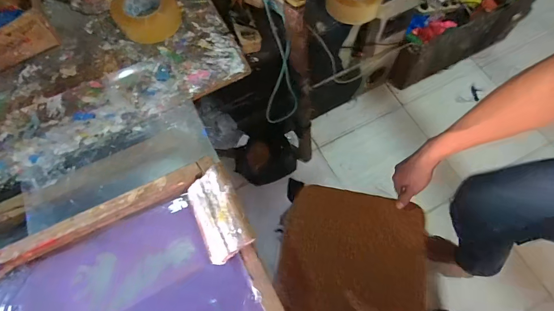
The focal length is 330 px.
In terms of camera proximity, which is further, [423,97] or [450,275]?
[423,97]

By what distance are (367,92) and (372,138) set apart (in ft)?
0.59

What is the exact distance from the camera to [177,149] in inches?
25.06

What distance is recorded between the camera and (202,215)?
0.54 metres

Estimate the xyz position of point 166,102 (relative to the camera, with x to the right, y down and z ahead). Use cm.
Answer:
(-21.4, -10.2, 64.5)

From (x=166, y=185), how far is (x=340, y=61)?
2.320 ft

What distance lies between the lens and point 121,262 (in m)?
0.53

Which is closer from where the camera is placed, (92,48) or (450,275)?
(92,48)

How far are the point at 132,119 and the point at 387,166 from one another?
939mm

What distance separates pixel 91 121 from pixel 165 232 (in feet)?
0.88

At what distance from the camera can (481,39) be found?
1.27 m

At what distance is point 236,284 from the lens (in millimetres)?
529

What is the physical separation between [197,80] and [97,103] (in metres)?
0.20

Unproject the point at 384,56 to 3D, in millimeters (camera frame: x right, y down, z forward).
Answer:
(365, -339, 1134)

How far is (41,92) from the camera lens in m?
0.65

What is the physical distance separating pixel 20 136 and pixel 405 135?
1191mm

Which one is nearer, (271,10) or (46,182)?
(46,182)

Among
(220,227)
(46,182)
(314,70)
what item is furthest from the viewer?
(314,70)

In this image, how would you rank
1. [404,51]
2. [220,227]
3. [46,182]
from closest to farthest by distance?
1. [220,227]
2. [46,182]
3. [404,51]

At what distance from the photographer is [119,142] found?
0.62 meters

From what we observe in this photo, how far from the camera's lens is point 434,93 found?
4.323 ft

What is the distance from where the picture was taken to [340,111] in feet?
4.21

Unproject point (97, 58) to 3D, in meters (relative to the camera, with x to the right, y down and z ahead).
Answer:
(-0.370, -0.201, 0.688)
